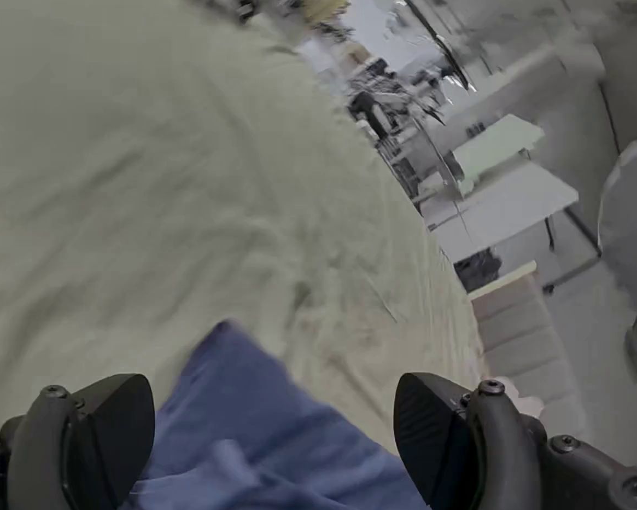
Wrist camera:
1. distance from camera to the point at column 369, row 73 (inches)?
It's 224.9 in away.
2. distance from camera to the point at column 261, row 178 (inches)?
It's 12.5 in away.
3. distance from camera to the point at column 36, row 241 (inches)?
It's 4.5 in away.
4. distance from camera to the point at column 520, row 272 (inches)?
It's 52.3 in away.
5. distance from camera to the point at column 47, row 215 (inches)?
It's 4.9 in away.
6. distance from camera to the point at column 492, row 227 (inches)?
It's 115.9 in away.
